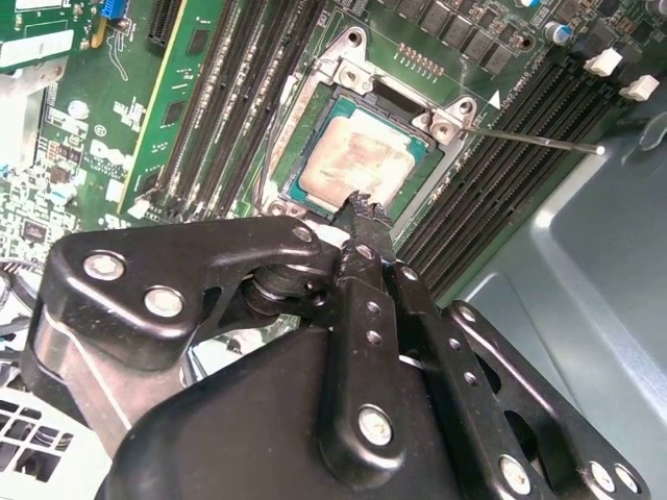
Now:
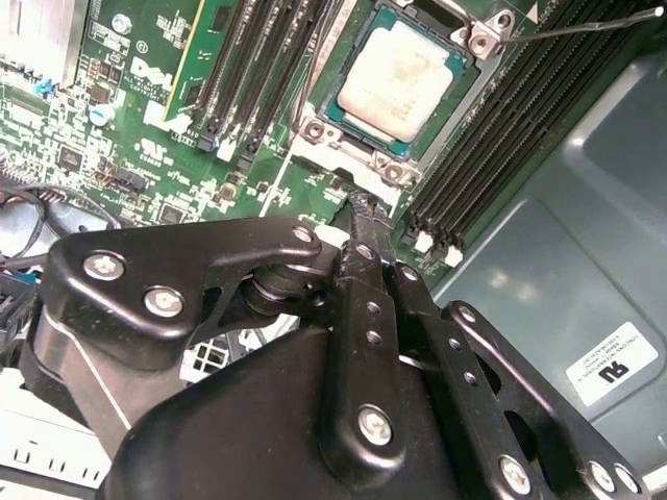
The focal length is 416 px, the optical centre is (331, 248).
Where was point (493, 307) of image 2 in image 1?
hidden
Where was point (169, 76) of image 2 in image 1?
[129, 157]
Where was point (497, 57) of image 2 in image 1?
[460, 141]
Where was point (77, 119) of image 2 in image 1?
[39, 195]
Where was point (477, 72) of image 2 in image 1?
[441, 154]
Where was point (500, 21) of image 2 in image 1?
[462, 107]
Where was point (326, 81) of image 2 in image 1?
[288, 162]
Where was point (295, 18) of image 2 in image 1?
[253, 104]
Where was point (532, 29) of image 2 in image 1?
[494, 115]
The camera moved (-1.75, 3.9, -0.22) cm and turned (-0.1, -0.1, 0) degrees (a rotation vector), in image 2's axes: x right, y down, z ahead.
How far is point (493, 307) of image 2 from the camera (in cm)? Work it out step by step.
In image 1: hidden, so can't triangulate
Depth by eye: about 21.0 cm
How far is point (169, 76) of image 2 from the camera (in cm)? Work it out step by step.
In image 1: (129, 157)
Lens distortion: small
With the camera's turn undone = (129, 157) rotated by (0.1, 0.1, 0) degrees = (130, 156)
Parallax in y = 156 - 76 = 80 px
Pixels from centre = 156 - 248 = -92 px
Depth = (focal length * move down - pixels from centre * move ahead) / parallax = (416 * 3.9 - (-92) * (-0.22)) / 80 = (1622.4 - 20.24) / 80 = 1602.16 / 80 = 20.0 cm
